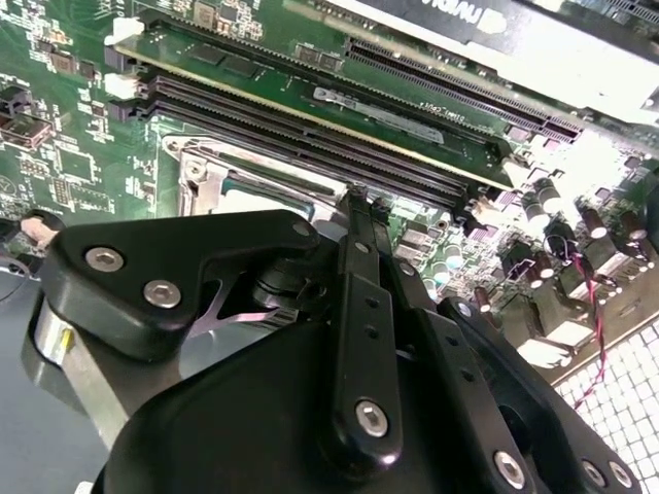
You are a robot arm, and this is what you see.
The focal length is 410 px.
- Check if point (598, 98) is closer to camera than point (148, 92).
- Yep.
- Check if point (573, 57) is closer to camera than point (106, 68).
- Yep.
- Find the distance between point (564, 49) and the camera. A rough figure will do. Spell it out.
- Seventy-three millimetres.
